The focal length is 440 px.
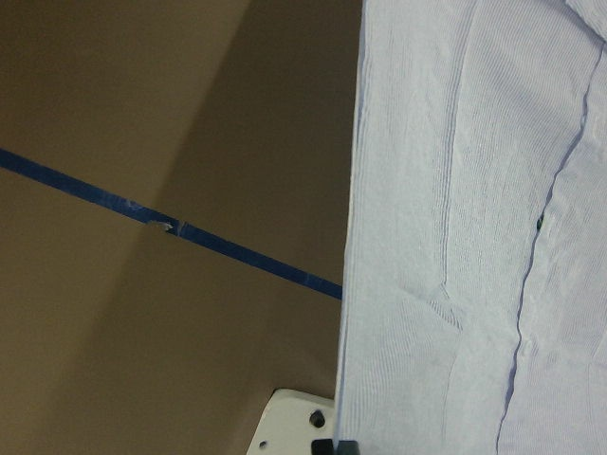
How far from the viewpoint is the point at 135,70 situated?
27.1 cm

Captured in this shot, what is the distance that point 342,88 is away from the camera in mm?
311

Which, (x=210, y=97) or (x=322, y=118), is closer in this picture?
(x=210, y=97)

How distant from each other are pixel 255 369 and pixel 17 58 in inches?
9.73

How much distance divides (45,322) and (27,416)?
0.062 metres

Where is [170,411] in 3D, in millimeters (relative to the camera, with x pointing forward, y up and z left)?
(305, -126, 93)

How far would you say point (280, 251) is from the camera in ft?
1.031

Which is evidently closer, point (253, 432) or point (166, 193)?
point (166, 193)

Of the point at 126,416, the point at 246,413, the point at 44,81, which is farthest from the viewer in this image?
the point at 246,413

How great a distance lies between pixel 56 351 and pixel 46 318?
0.022 meters

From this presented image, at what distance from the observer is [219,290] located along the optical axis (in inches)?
11.96

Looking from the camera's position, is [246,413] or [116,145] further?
[246,413]

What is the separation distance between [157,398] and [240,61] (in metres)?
0.234

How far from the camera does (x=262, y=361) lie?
0.320 meters

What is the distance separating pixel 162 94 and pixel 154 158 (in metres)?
0.041

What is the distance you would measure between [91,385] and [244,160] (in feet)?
0.584

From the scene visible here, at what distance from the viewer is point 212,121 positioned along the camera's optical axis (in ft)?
0.950

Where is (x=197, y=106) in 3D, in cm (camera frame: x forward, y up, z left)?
(28.5, 8.0, 6.9)

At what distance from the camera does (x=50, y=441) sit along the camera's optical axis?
0.930 ft

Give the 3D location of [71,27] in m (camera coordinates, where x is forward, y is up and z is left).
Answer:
(0.258, 0.119, 0.136)

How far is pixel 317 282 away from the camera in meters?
0.325

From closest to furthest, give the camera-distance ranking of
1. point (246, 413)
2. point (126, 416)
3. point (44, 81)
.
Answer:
point (44, 81) → point (126, 416) → point (246, 413)

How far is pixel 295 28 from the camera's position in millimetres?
297
